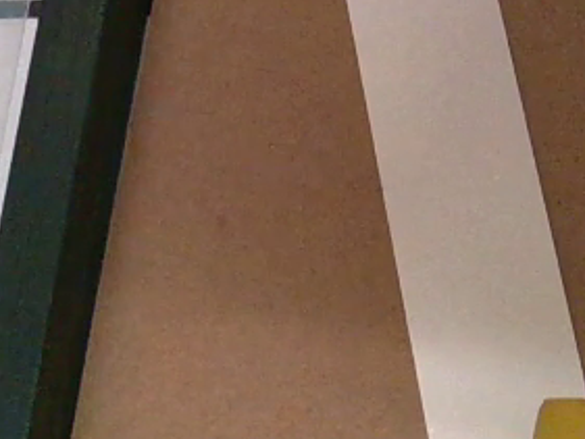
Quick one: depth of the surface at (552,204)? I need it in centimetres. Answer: It's 13.3 centimetres away.
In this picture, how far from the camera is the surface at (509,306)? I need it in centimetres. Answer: Close to 13.4 centimetres.
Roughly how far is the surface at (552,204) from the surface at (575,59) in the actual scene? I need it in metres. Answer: Looks like 0.024 metres.
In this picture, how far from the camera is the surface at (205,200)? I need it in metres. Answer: Close to 0.152 metres.
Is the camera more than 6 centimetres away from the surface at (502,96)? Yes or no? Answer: Yes
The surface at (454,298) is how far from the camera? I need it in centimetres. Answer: The depth is 13.7 centimetres.
